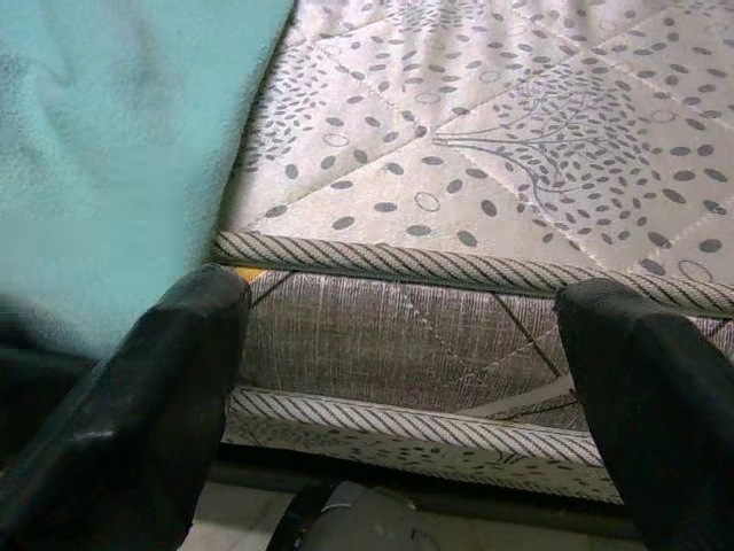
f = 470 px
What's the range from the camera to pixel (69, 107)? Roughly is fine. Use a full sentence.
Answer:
Pixel (69, 107) sits 19 cm from the camera.
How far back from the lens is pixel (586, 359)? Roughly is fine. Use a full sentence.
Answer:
From the lens, pixel (586, 359) is about 9 cm away.
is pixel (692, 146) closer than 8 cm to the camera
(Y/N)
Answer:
N
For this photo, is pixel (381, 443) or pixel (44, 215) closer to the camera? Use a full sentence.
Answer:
In the comparison between pixel (381, 443) and pixel (44, 215), the closer to the camera is pixel (44, 215).
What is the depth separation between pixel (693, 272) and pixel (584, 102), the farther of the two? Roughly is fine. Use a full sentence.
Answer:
From the viewpoint, pixel (584, 102) is farther than pixel (693, 272) by approximately 5 cm.
